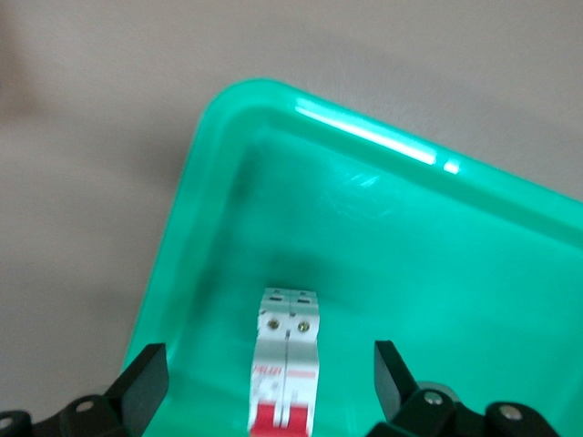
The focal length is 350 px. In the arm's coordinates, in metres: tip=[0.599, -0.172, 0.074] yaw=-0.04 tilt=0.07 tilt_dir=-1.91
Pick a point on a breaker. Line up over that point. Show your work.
Breaker: at (287, 365)
Going straight down, the gripper lands at: (276, 307)
Error right in the picture ≈ 0.008 m
Error up in the picture ≈ -0.021 m
Picture right, in the arm's axes = (cos(yaw), sin(yaw)) = (cos(-0.04), sin(-0.04)) = (0.999, -0.040)
Picture up, in the arm's axes = (-sin(yaw), cos(yaw)) = (0.040, 0.999)
Move = error right × picture right + error up × picture up = 0.008 × (0.999, -0.040) + (-0.021) × (0.040, 0.999) = (0.007, -0.021) m
New position = tip + move = (0.599, -0.172) + (0.007, -0.021) = (0.606, -0.193) m
Distance to move = √(0.007² + (-0.021)²) = 0.022 m
Lined up before moving (within 0.02 m)? 0.022 ≥ 0.02, so no
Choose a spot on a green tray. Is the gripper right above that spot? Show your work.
Green tray: at (437, 274)
Going straight down, the gripper lands at: (276, 307)
Error right in the picture ≈ 0.109 m
Error up in the picture ≈ 0.007 m
Picture right, in the arm's axes = (cos(yaw), sin(yaw)) = (cos(-0.04), sin(-0.04)) = (0.999, -0.040)
Picture up, in the arm's axes = (-sin(yaw), cos(yaw)) = (0.040, 0.999)
Move = error right × picture right + error up × picture up = 0.109 × (0.999, -0.040) + 0.007 × (0.040, 0.999) = (0.109, 0.003) m
New position = tip + move = (0.599, -0.172) + (0.109, 0.003) = (0.708, -0.169) m
Distance to move = √(0.109² + 0.003²) = 0.109 m
Lined up (within 0.02 m)? 0.109 ≥ 0.02, so no
